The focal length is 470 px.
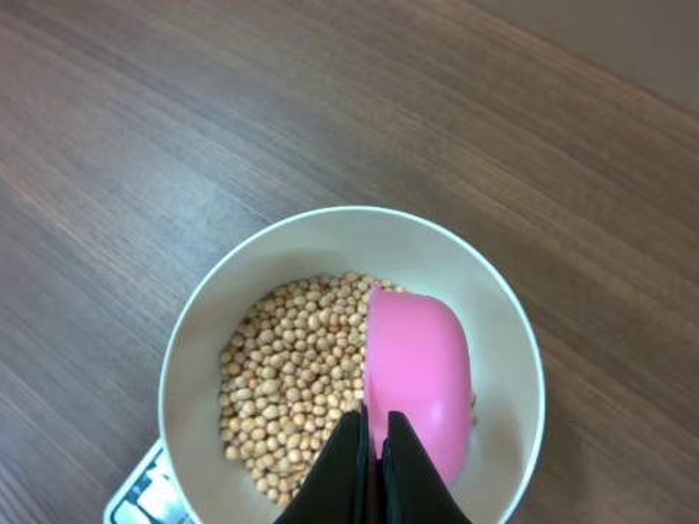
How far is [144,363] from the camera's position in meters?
0.320

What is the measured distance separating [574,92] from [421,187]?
16.0 centimetres

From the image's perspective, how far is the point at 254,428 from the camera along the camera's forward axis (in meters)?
0.238

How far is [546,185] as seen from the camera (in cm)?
35.1

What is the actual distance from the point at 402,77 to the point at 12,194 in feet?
1.061

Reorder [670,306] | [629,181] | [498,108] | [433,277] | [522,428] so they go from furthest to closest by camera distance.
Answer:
[498,108] > [629,181] > [670,306] > [433,277] > [522,428]

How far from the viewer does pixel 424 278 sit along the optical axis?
26.0 centimetres

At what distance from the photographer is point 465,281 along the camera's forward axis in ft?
0.776

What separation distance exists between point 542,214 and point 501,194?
1.32 inches

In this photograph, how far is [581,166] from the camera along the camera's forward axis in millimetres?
355

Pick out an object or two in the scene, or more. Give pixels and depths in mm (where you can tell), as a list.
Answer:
- bowl [514,342]: 216 mm
- pink scoop [421,370]

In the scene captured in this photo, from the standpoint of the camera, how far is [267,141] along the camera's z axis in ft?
1.249

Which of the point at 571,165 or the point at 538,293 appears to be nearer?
the point at 538,293

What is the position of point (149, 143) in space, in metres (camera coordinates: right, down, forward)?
(-0.160, -0.095, 0.387)

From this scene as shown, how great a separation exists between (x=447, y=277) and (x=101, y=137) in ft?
1.021

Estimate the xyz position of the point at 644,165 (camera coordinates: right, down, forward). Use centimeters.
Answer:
(23.0, -7.5, 35.3)

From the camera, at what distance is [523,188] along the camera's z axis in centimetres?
35.2

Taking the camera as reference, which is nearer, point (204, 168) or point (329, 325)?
point (329, 325)
